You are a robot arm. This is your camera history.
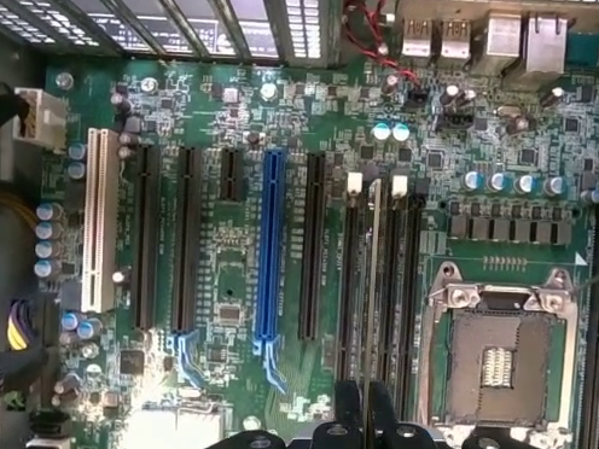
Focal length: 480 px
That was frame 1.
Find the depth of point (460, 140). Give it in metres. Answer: Approx. 0.232 meters
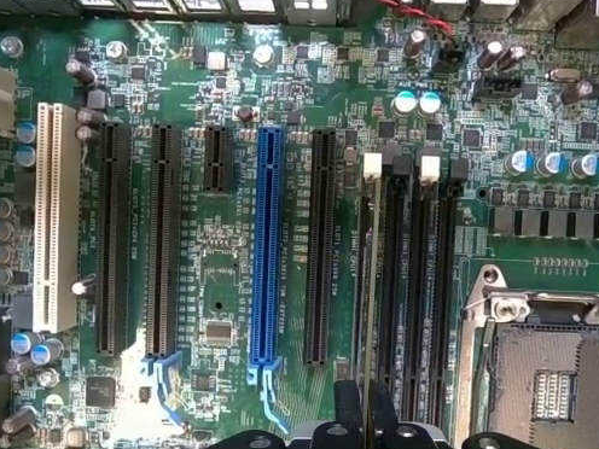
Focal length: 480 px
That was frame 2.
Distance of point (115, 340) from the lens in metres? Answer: Approx. 0.185 meters
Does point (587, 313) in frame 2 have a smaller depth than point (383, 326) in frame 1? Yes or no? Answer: Yes
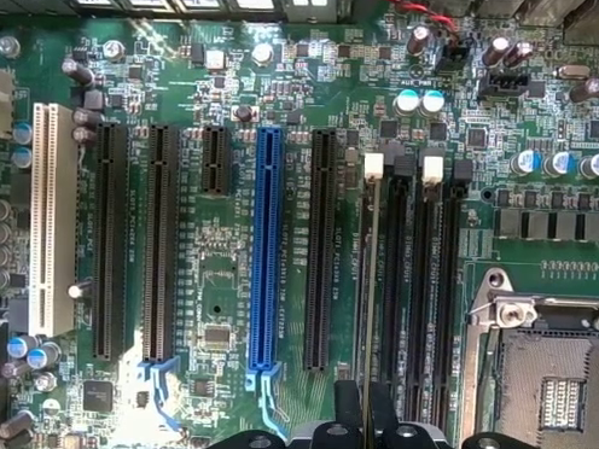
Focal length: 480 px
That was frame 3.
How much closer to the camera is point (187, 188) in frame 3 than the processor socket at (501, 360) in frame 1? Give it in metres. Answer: 0.038 meters
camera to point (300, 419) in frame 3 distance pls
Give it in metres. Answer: Approx. 0.184 meters
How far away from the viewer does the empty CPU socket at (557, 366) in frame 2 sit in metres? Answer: Approx. 0.179 meters
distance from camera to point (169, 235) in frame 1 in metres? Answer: Approx. 0.238 meters
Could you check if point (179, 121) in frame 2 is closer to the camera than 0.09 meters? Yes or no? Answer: No
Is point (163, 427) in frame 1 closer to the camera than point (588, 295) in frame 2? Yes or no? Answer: No
